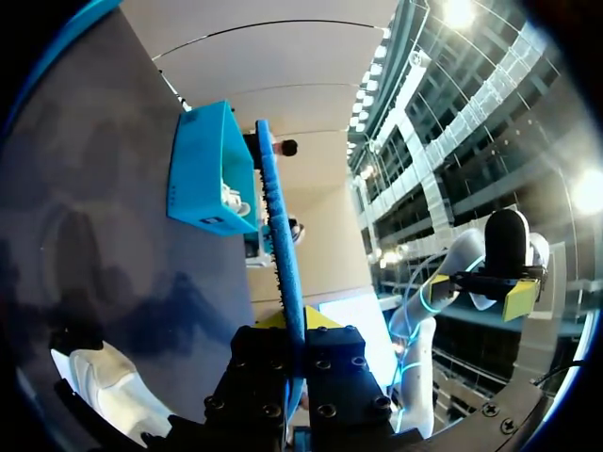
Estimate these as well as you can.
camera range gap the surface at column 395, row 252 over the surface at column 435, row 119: 2.4 m
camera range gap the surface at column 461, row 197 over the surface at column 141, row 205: 3.6 m
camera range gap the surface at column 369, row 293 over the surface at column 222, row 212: 1.8 m
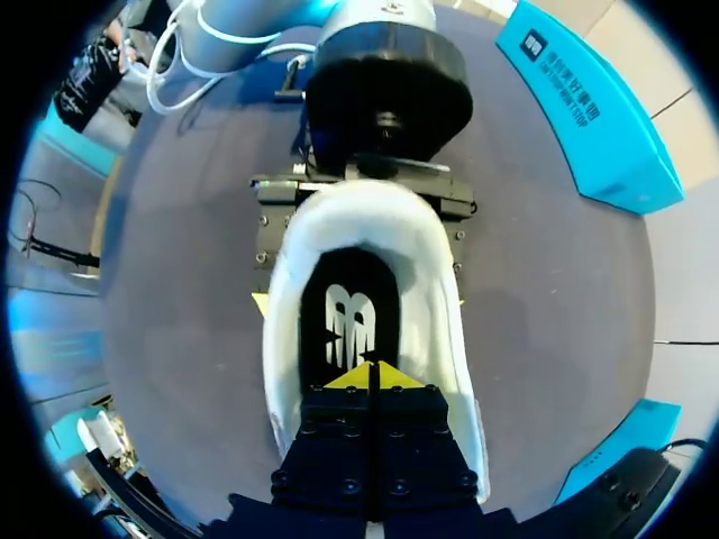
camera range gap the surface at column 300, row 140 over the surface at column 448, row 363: 0.1 m
